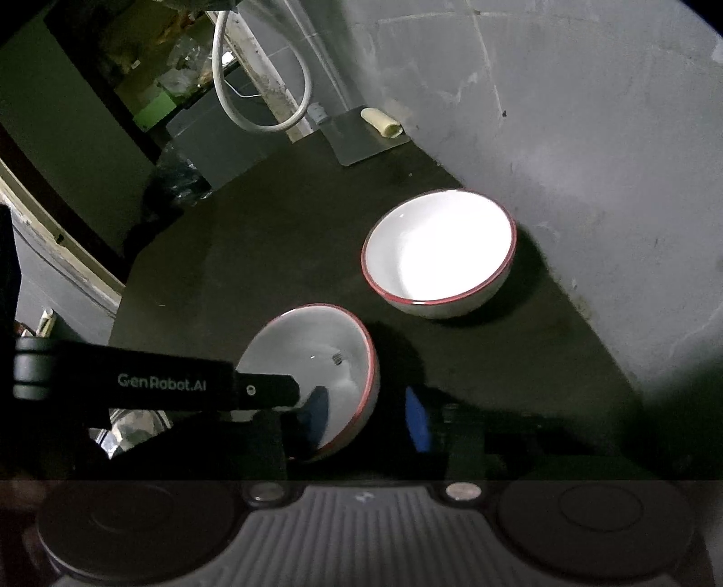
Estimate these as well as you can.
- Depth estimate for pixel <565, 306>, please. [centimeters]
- Roughly 16.3 centimeters
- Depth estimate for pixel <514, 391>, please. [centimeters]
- Roughly 15.2 centimeters
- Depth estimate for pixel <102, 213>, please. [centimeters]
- Roughly 125.1 centimeters
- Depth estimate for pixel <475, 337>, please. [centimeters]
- Roughly 17.7 centimeters
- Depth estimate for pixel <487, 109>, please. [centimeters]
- Roughly 15.0 centimeters
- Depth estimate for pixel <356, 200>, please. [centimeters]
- Roughly 29.5 centimeters
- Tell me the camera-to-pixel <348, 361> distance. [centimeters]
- Roughly 18.0 centimeters
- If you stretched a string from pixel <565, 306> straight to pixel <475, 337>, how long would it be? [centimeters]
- Roughly 5.5 centimeters
